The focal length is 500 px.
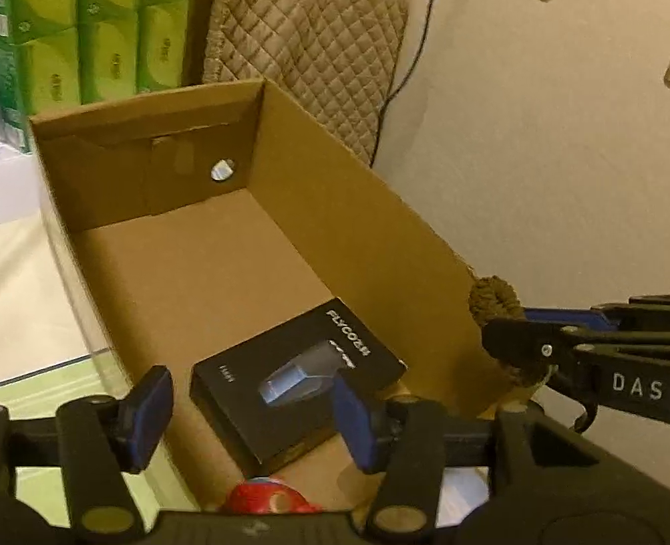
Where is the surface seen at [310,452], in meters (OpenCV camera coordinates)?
(-0.014, 0.125, 0.332)

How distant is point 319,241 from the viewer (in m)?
0.44

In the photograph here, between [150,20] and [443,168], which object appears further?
[443,168]

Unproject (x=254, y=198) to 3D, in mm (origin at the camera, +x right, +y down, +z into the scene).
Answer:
(-81, -76, 502)

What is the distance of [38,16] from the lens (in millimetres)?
371

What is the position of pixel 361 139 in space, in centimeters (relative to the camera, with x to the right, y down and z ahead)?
(5.6, -25.8, 95.2)

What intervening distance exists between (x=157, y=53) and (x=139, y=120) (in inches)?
9.40

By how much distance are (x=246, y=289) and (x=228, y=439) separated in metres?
0.15

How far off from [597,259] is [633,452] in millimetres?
354

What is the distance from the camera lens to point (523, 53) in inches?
27.66

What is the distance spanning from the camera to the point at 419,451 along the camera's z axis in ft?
0.28

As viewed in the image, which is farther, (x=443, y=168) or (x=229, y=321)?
(x=443, y=168)

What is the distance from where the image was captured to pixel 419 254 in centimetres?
34.3

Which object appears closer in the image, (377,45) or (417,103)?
(377,45)

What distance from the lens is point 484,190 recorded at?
851mm

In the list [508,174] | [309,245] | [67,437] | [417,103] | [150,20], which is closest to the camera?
[67,437]

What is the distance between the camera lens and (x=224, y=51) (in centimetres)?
65.7

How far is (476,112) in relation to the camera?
81.1 centimetres

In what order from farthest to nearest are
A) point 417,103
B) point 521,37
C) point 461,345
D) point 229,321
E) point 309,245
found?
1. point 417,103
2. point 521,37
3. point 309,245
4. point 229,321
5. point 461,345

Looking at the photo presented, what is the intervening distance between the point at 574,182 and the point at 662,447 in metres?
0.47

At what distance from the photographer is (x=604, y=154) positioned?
0.66 metres

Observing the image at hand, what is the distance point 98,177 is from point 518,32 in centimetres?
66.0

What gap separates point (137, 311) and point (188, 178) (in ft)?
0.46
